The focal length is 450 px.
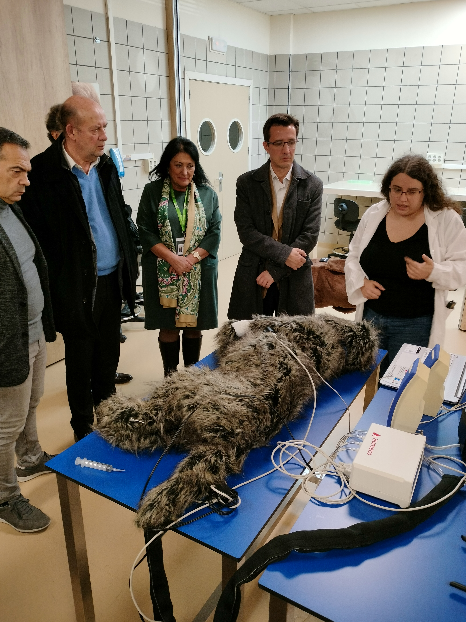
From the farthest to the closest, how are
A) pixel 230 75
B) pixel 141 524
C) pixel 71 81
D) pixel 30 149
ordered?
pixel 230 75 → pixel 71 81 → pixel 30 149 → pixel 141 524

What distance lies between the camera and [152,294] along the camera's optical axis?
2.46m

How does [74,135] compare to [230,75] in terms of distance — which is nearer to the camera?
[74,135]

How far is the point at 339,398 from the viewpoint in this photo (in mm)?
1565

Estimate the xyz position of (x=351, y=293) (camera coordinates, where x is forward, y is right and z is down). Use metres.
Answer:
(2.04, 0.54, -0.08)

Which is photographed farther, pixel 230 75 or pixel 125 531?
pixel 230 75

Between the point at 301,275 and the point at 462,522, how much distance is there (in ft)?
5.00

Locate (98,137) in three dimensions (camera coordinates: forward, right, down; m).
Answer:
(1.89, -0.56, -0.72)

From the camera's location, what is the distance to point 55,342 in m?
3.14

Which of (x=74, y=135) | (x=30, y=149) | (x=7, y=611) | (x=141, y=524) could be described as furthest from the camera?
(x=30, y=149)

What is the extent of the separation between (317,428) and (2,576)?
1.30 meters

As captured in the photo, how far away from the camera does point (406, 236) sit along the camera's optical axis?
1.91m

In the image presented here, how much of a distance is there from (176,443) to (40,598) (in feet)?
2.90

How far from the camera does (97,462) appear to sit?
1.23m

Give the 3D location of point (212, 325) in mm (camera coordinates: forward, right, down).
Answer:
(2568, -116, 84)

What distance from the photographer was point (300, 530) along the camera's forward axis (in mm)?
999

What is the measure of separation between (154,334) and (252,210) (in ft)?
5.48

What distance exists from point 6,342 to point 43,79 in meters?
1.93

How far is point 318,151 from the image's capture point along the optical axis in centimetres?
610

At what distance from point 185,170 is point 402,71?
4.32 metres

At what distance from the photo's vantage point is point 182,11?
4286mm

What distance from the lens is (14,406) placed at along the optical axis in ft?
5.51

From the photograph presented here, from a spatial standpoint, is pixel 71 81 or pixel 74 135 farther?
pixel 71 81
